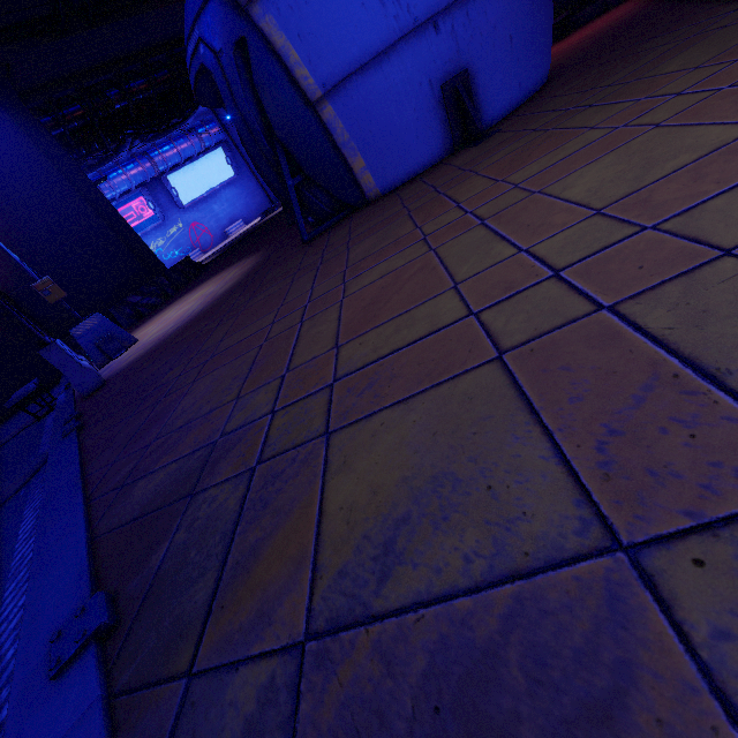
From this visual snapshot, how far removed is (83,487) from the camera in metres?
2.97

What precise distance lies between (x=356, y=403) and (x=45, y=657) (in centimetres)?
169

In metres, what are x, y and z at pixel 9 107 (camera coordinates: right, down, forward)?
(-13.46, -9.79, 13.83)

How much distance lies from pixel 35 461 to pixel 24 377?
9.83 metres

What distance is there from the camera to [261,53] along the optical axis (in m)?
5.64

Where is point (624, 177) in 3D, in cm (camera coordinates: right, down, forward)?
(159, -119, 229)

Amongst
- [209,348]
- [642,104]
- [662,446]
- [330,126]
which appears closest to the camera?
[662,446]

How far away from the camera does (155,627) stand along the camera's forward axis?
4.62 ft

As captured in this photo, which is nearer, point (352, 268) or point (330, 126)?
point (352, 268)

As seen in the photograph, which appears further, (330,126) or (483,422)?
(330,126)

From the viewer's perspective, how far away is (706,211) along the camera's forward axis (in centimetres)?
162

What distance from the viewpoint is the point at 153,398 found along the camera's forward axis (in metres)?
4.04

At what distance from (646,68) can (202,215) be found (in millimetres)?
40484

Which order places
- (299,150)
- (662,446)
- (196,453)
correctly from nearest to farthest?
(662,446) → (196,453) → (299,150)

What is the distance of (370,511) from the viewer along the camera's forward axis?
131 cm

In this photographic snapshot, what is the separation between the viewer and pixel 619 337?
4.36 ft

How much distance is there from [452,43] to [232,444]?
6.46 meters

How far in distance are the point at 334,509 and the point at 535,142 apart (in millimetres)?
4459

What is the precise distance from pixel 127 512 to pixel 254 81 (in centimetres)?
656

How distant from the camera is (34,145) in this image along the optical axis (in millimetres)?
13992

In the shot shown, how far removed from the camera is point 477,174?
4266mm

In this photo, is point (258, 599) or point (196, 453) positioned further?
point (196, 453)

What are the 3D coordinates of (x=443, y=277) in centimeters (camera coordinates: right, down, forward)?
(51, -63, 254)
